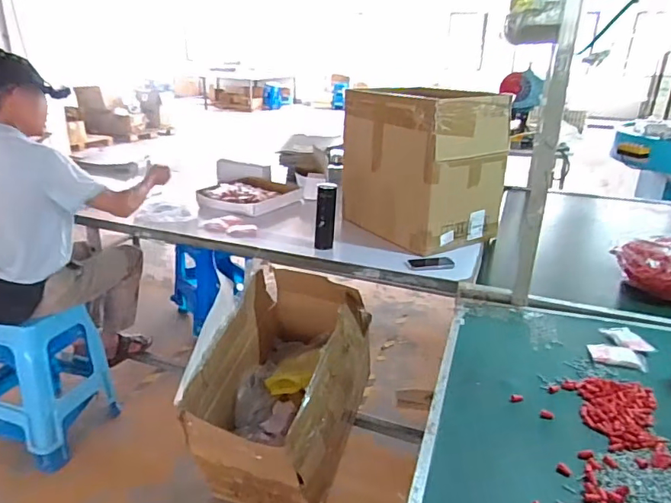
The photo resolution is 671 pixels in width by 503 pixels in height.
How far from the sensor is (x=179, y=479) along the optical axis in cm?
173.2

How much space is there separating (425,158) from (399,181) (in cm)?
16.2

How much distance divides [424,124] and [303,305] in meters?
0.771

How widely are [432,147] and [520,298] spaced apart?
0.533 m

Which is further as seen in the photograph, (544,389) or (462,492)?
(544,389)

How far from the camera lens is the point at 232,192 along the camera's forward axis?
85.68 inches

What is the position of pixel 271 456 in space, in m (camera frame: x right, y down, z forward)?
(-0.169, 0.539, 1.304)

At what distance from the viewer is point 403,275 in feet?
5.142

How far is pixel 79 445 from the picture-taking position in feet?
5.988

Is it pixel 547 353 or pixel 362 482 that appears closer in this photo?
pixel 547 353

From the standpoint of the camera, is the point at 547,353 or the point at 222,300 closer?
the point at 547,353

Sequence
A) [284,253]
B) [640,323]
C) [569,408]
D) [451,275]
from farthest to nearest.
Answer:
1. [284,253]
2. [451,275]
3. [640,323]
4. [569,408]

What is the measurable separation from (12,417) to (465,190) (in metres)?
1.713

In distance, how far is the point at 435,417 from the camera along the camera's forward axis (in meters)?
0.954

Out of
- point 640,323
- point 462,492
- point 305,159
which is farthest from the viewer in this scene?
point 305,159

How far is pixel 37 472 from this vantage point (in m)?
1.794

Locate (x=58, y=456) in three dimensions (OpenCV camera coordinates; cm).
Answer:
(-96.0, 71.2, 170.7)

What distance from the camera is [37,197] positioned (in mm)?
1513

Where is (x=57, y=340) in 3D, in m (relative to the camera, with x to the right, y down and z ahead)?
(-0.949, 0.303, 1.683)

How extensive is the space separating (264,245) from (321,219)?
0.766 ft

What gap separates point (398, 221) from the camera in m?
1.771

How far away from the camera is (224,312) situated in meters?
1.584

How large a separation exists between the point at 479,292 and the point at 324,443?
627 millimetres
